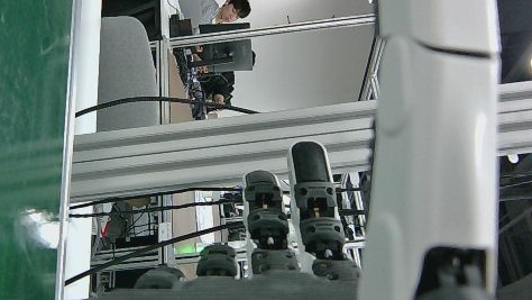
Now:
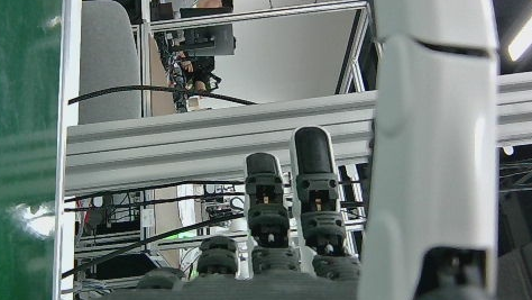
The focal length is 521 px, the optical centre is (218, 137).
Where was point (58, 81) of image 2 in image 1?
[68, 93]
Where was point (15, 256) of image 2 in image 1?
[20, 262]
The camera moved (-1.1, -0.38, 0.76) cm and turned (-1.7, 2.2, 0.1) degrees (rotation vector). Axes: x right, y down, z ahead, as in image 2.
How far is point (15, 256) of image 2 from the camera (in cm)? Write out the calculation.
In image 1: (20, 262)
Lens distortion: small
Without the rotation = (20, 262) rotated by (1.7, -2.2, -0.1) degrees = (-2, 248)
Disparity in x = -2 - 15 = -17 px
Pixels from centre = -2 - 218 = -220 px
Depth = (focal length × move right - pixels from centre × move ahead) / disparity = (521 × (-1.1) - (-220) × 0.76) / (-17) = (-573.1 - (-167.2)) / (-17) = -405.9 / (-17) = 23.9 cm
